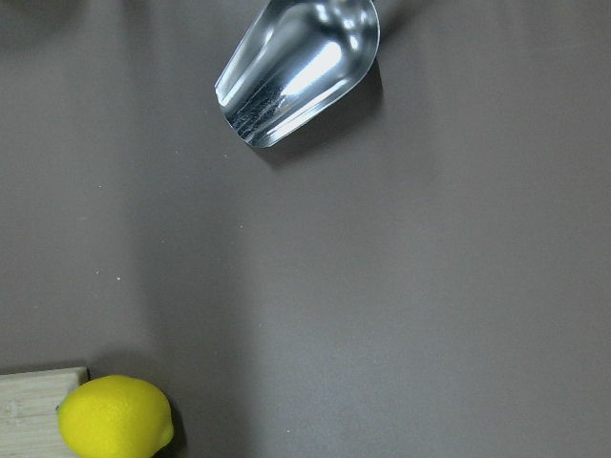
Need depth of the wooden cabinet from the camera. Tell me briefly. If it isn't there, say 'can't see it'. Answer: can't see it
From the camera's point of view, is pixel (383,269) more than 70cm away? Answer: Nope.
What's the 3D distance pixel (419,333) to the metal scoop at (297,67)? Answer in a sentence. If it isn't there, say 'can't see it'. Answer: A string stretched from pixel (419,333) to the metal scoop at (297,67) would measure 24.4cm.
how far between the lemon at (114,417) and pixel (159,23)
Answer in a sentence. If it isn't there, say 'can't see it'. Answer: A string stretched from the lemon at (114,417) to pixel (159,23) would measure 33.1cm.
